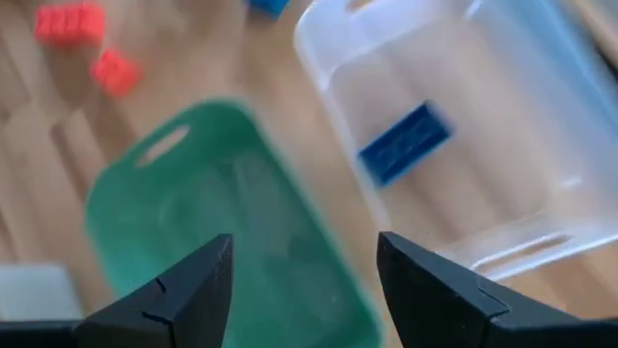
Q: So that the arms' paths don't cross, which object should the left-hand arm in the image handle, the orange block located at 114,71 or the blue block located at 417,134?
A: the orange block
Q: Measuring each object's horizontal distance from the right edge of the image, which is closer, the red block located at 71,21 or the blue block located at 417,134?
A: the blue block
Q: If the goal is to get the orange block located at 114,71 farther from the photo's vertical midline, should I tap its right or left side?
A: right
